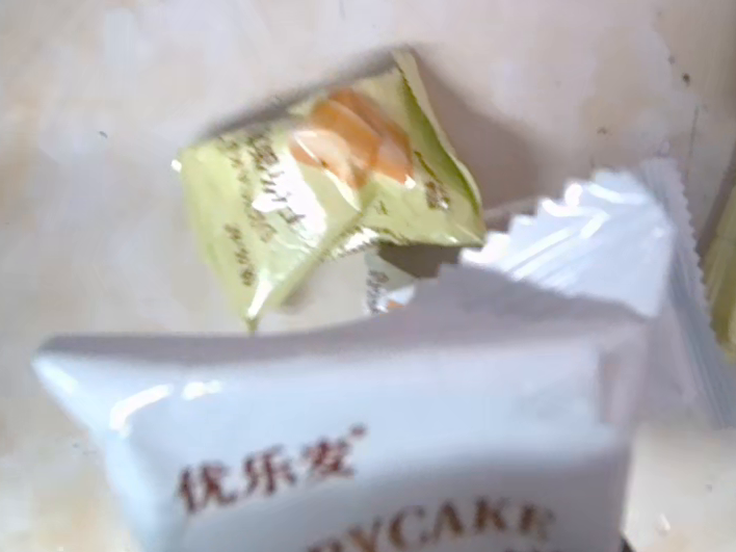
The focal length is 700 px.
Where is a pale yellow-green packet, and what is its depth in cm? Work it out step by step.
Location: (338, 178)
Endpoints: (203, 254), (448, 143)
Size in pixels = √((448 - 203)² + (254 - 143)²) = 269 px
Physical size ≈ 6.9 cm
Distance from the camera = focal length × physical size / size in pixels = 700 × 6.9 / 269 = 18.0 cm
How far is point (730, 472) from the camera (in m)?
0.16
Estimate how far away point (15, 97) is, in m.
0.23
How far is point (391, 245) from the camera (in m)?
0.18
